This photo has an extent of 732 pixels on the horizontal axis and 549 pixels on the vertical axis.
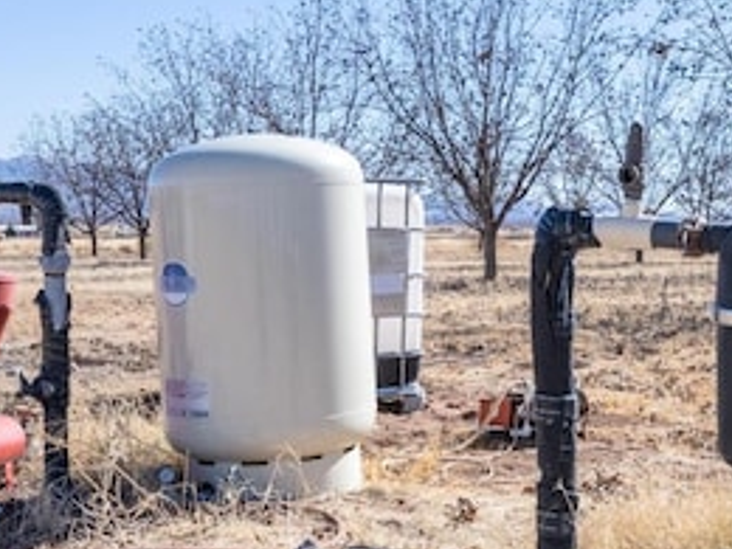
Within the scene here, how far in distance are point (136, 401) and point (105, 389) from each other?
42.2 inches

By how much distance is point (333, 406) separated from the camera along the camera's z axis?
16.5 ft

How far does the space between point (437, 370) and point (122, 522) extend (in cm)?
558

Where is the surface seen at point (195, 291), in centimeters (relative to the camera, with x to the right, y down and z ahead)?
(-67, 7, 493)

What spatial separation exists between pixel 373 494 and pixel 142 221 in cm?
3165

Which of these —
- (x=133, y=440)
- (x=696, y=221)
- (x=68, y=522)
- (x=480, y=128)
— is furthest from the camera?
(x=480, y=128)

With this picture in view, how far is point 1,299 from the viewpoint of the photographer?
207 inches

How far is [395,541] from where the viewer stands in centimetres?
445

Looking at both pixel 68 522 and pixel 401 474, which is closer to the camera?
pixel 68 522

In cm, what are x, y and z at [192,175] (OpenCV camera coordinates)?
(-68, -39, 492)

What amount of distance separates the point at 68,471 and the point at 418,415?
9.00 ft

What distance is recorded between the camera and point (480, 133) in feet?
68.7

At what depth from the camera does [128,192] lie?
39.6 metres

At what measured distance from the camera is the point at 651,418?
7109mm

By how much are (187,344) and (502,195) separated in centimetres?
1772

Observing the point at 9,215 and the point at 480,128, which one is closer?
the point at 9,215

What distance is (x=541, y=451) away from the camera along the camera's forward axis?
143 inches

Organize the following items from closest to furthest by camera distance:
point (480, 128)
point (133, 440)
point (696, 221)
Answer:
1. point (696, 221)
2. point (133, 440)
3. point (480, 128)

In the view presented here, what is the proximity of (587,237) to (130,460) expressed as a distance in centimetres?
263

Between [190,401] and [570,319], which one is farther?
[190,401]

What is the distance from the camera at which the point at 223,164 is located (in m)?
4.87

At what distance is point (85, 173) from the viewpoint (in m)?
41.4

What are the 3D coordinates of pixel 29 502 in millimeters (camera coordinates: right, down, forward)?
(-1304, 894, 4873)
